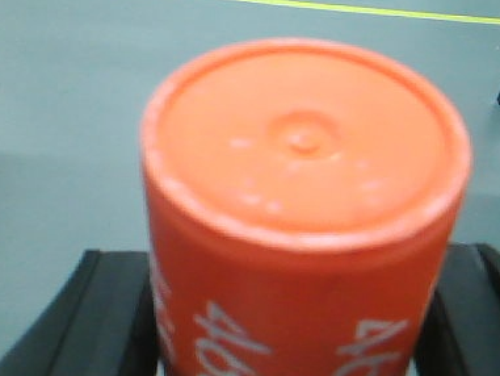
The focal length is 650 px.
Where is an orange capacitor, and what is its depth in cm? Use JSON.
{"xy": [306, 162], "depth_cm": 8.4}
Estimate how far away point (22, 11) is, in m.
2.437
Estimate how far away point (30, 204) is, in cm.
157.3
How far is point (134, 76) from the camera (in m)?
2.107
